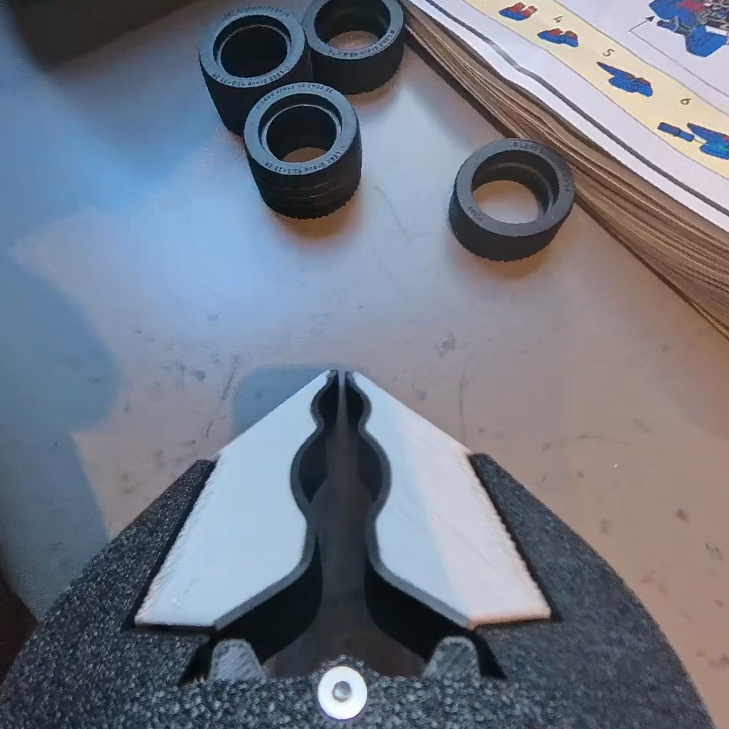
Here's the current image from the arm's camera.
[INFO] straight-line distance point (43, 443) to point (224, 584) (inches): 5.1
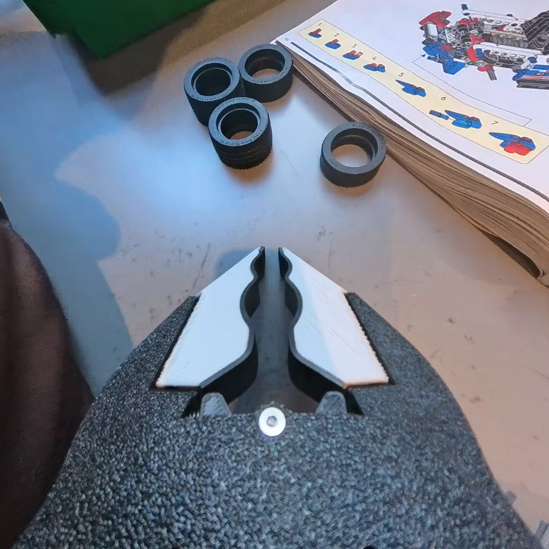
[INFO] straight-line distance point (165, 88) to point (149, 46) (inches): 2.2
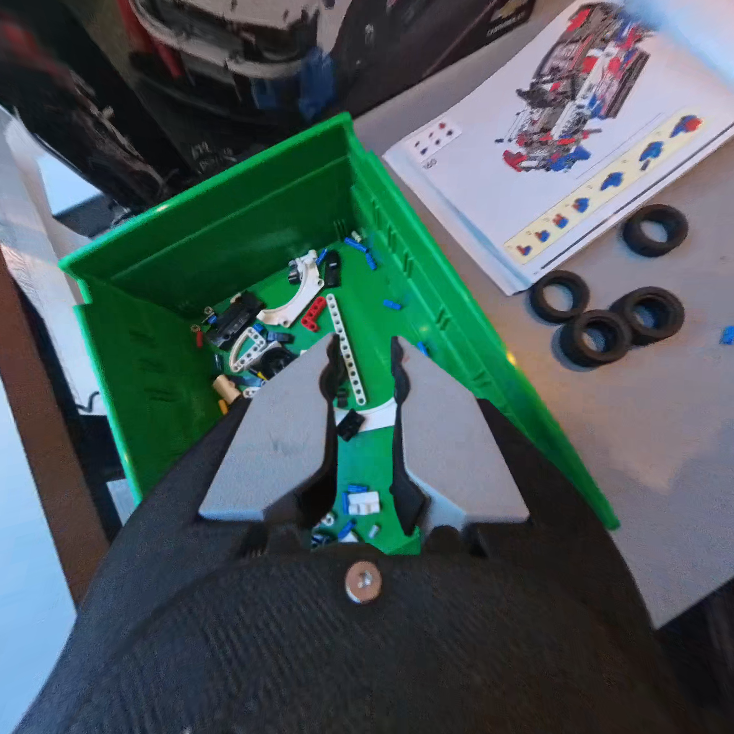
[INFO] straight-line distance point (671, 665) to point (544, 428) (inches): 13.4
